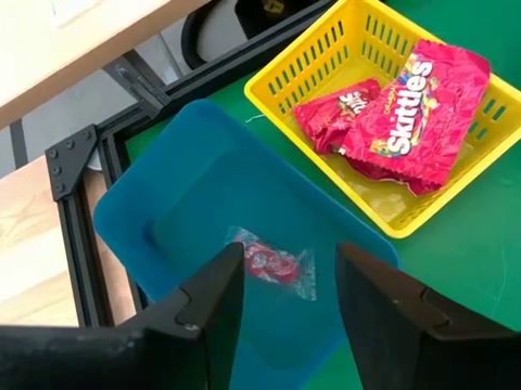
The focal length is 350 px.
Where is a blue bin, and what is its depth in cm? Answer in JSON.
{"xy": [187, 206], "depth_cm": 31.5}
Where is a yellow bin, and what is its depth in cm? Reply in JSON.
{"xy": [481, 163], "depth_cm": 20.2}
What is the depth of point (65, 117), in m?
1.466
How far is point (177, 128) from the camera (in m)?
0.267
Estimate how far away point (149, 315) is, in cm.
6.3
